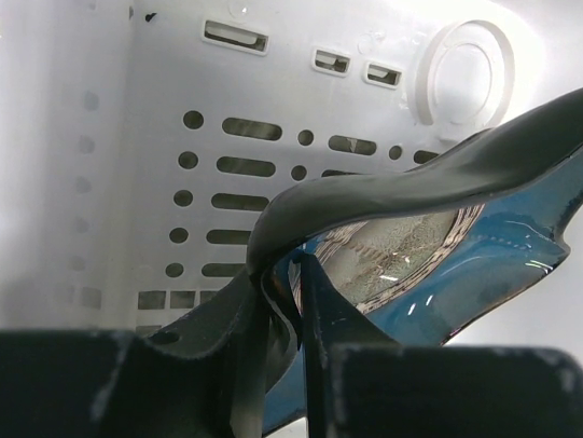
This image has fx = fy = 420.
Which of pixel (580, 59) and pixel (209, 131) is the camera farther from? Answer: pixel (580, 59)
What's the depth of pixel (581, 325) in this frame? Answer: 24 centimeters
Pixel (272, 109) is how far from the camera? Answer: 20 centimeters
